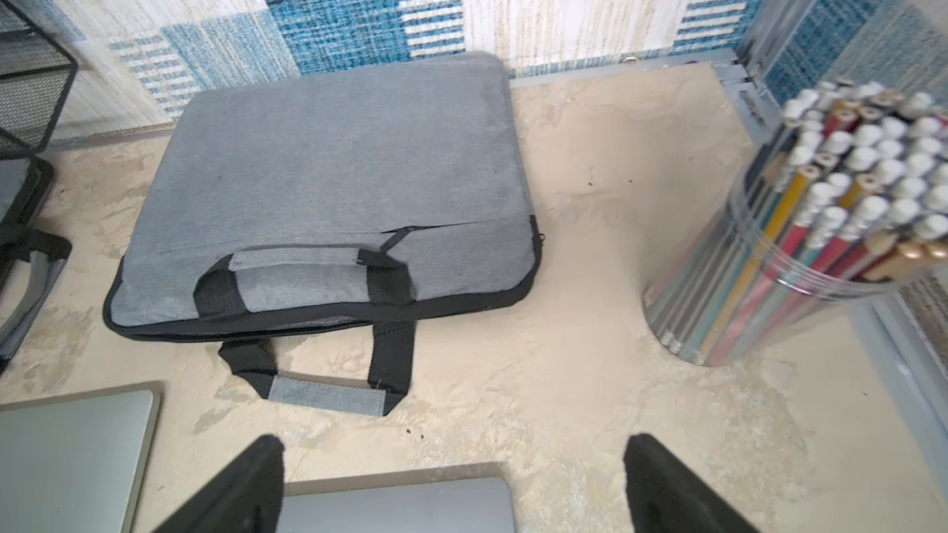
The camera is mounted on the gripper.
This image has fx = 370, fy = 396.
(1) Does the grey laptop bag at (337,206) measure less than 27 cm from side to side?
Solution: No.
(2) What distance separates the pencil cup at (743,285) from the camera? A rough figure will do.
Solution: Around 21 cm.
